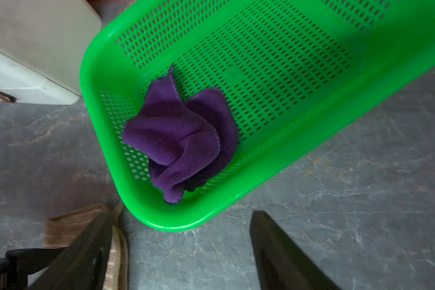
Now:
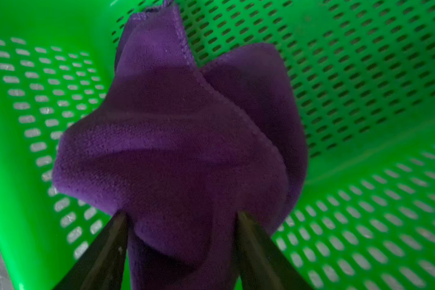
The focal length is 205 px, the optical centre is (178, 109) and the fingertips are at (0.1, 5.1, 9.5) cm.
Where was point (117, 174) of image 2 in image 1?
[145, 135]
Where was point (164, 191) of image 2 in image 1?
[163, 142]
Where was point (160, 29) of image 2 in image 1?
[164, 85]
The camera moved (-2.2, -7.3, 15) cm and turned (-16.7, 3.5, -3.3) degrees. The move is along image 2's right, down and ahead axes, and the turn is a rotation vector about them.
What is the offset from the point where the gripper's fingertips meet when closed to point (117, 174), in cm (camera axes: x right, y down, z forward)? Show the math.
Match in image 1: (145, 135)
Lens distortion: small
Without the rotation = (145, 135) rotated by (16.7, -3.5, 3.3) degrees = (132, 72)
Parallax in y = 72 - 174 = -102 px
Pixels from centre = 72 - 109 = -37 px
Depth = (focal length * move down - pixels from centre * move ahead) / parallax = (205 * (-7.3) - (-37) * 15) / (-102) = (-1496.5 - (-555)) / (-102) = -941.5 / (-102) = 9.2 cm
Right of the camera = (x - centre x) * depth / focal length = (117 - 178) * 9.2 / 205 = -2.7 cm
Down from the camera = (y - centre y) * depth / focal length = (174 - 109) * 9.2 / 205 = 2.9 cm
Offset = (right, down, depth) - fingertips = (-2.7, 2.9, 9.2) - (0.1, 5.1, 9.5) = (-2.8, -2.2, -0.3) cm
Between the fingers? no
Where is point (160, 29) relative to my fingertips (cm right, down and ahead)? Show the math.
Match in image 1: (164, 85)
Lens distortion: small, but non-square pixels can throw off triangulation
Depth ~ 13.3 cm
Right of the camera ~ -1.2 cm
Down from the camera ~ -4.8 cm
Offset = (right, down, depth) - fingertips = (-1.2, -4.8, 13.3) - (0.1, 5.1, 9.5) = (-1.3, -9.9, 3.8) cm
Between the fingers? no
